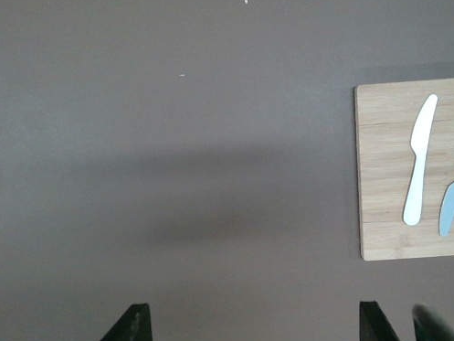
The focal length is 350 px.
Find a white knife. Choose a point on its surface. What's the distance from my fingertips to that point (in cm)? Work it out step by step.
Where the fingertips would meet: at (254, 307), depth ≈ 16.4 cm
White knife: at (420, 133), depth ≈ 46.2 cm
Ahead = object depth - fingertip depth = 46.2 - 16.4 = 29.8 cm
Right of the fingertips ≈ 19.7 cm
Down from the fingertips ≈ -11.9 cm
Straight-line distance = √(ahead² + right² + down²) = √(29.8² + 19.7² + (-11.9)²) = 37.7 cm
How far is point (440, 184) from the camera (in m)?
0.47
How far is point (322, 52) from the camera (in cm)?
46.3
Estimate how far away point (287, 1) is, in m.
0.46
